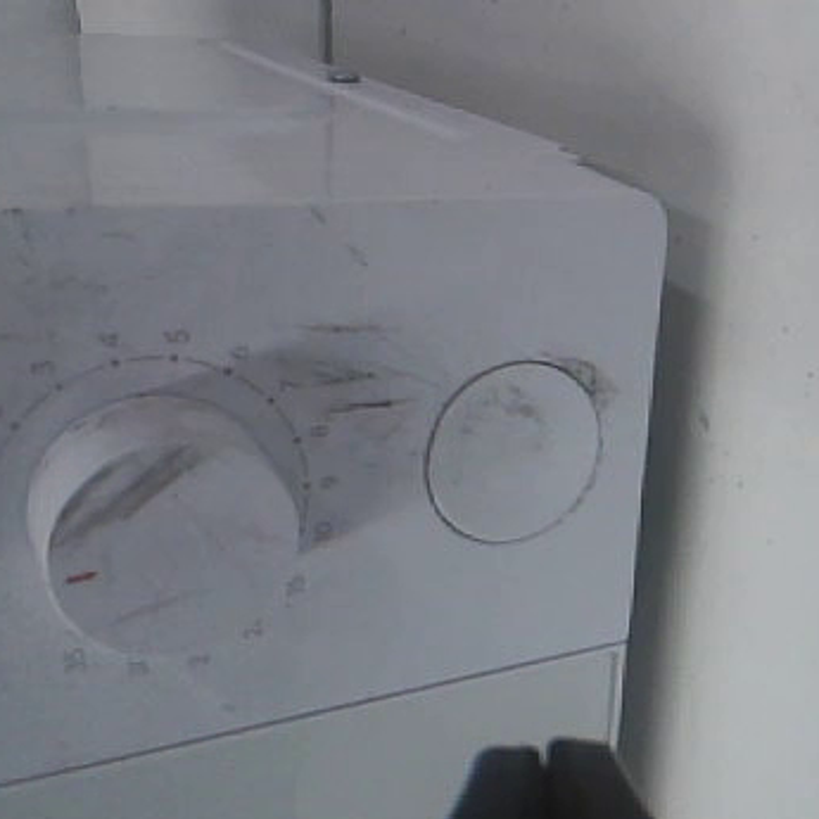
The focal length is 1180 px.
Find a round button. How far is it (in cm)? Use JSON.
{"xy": [516, 445], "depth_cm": 21.4}
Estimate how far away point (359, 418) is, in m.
0.198
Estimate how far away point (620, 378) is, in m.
0.219
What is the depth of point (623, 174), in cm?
25.4
